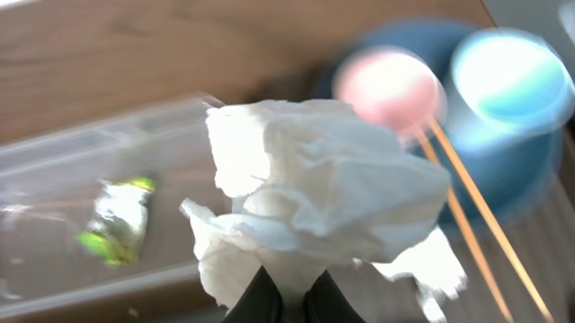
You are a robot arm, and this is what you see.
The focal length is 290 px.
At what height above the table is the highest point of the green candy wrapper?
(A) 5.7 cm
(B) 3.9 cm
B
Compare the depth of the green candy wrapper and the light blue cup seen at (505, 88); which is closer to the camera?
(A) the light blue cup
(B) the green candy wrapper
A
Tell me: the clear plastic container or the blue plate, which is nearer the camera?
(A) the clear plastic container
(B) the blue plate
B
